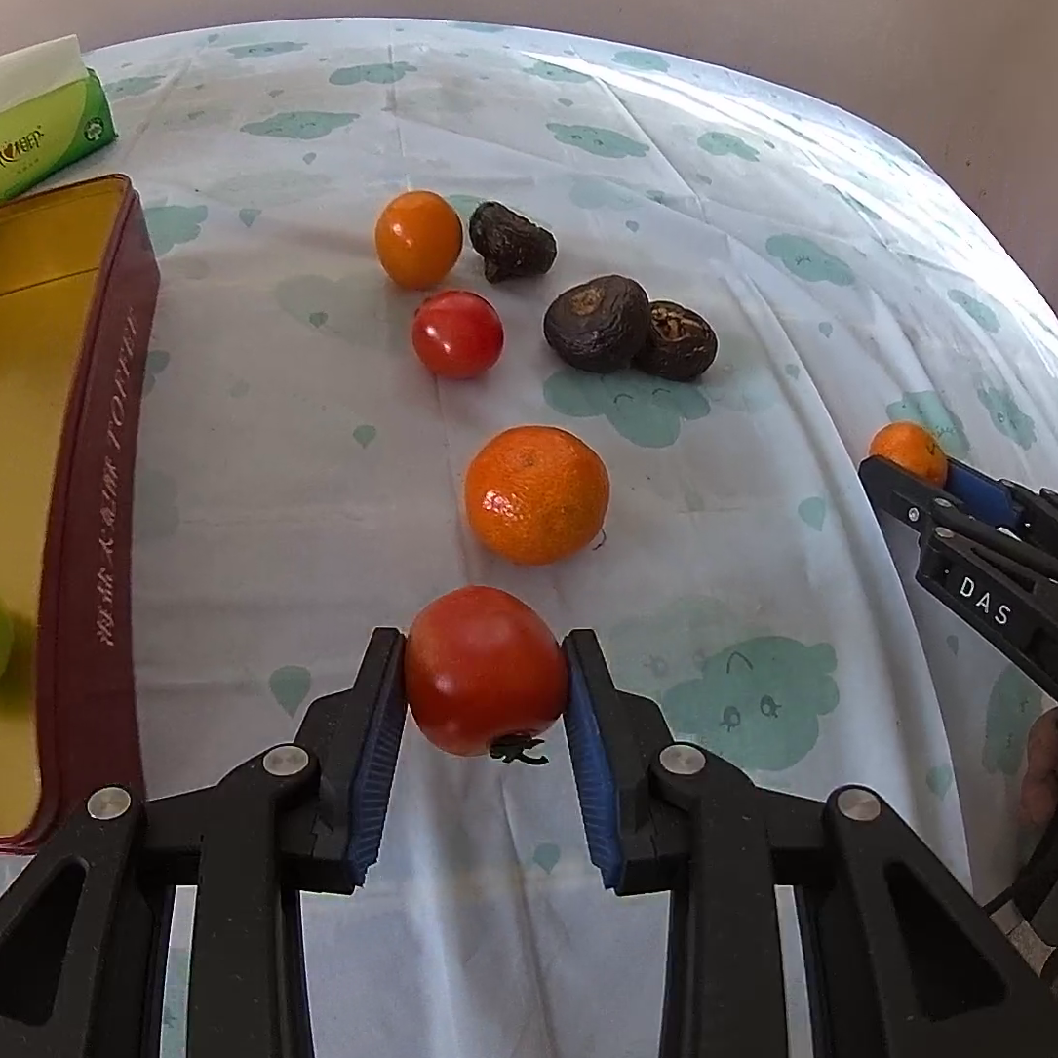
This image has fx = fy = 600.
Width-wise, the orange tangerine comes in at 0.041 m.
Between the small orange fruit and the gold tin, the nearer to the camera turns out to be the gold tin.
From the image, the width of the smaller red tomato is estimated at 0.032 m.
